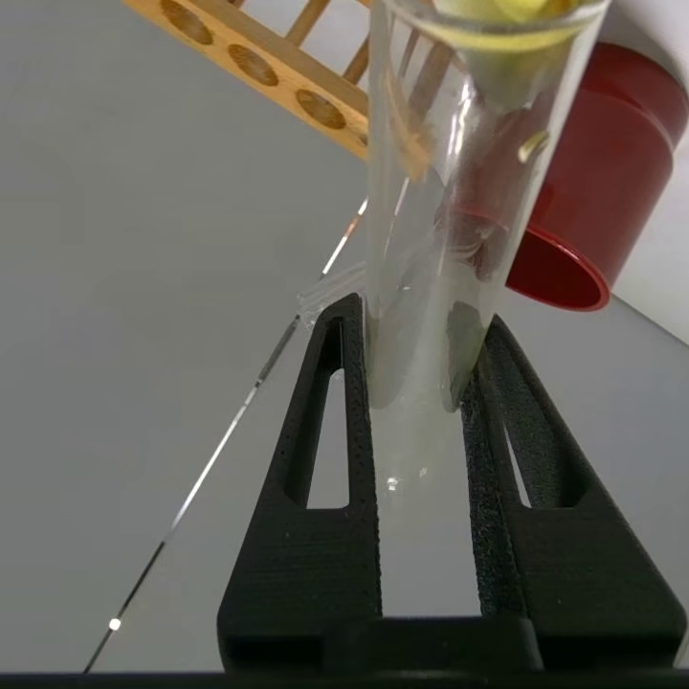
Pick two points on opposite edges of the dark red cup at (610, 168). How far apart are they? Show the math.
Physical span ≈ 10.8 cm
Edge pixels: (558, 307), (651, 60)
Apparent span = √((651 - 558)² + (307 - 60)²) = 264 px
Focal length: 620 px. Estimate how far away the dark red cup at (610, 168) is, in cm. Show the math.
Distance = focal length · physical span / apparent span = 620 · 10.8 / 264 = 25.4 cm
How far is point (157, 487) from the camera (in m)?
0.430
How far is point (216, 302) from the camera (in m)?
0.433
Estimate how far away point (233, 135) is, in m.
0.432
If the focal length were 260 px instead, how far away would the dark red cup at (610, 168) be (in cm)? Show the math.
Distance = focal length · physical span / apparent span = 260 · 10.8 / 264 = 10.6 cm
